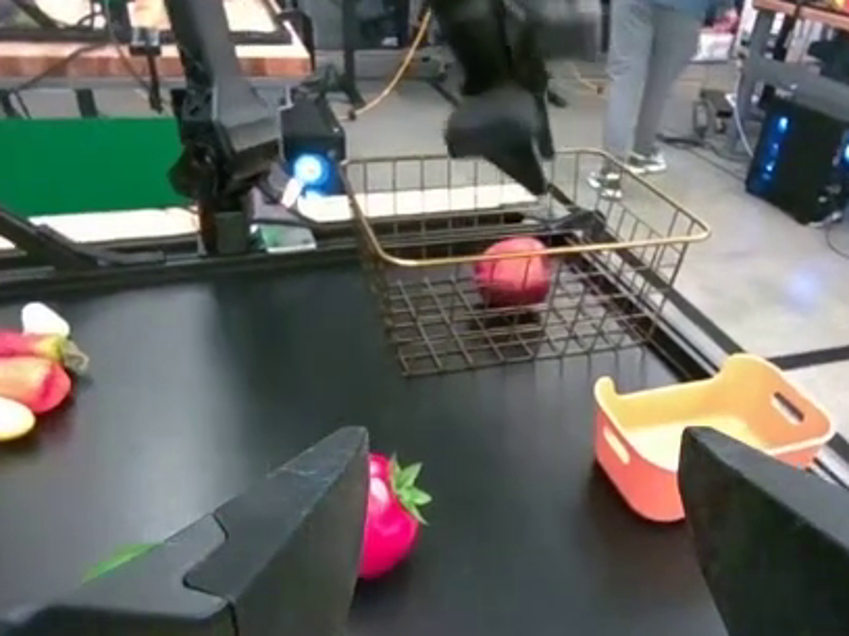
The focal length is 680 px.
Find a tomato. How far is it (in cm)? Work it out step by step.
Position in the image: (394, 520)
Endpoints: (392, 568), (400, 467)
Size in the image = sqrt((400 - 392)^2 + (568 - 467)^2) = 101 px
Actual size ≈ 5.7 cm
Depth = focal length * actual size / size in the image = 680 * 5.7 / 101 = 38.4 cm
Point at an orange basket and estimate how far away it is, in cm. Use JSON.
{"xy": [752, 404], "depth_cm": 52.2}
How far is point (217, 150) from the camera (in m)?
0.61
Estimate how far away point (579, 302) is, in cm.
69.1
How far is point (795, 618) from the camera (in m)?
0.07
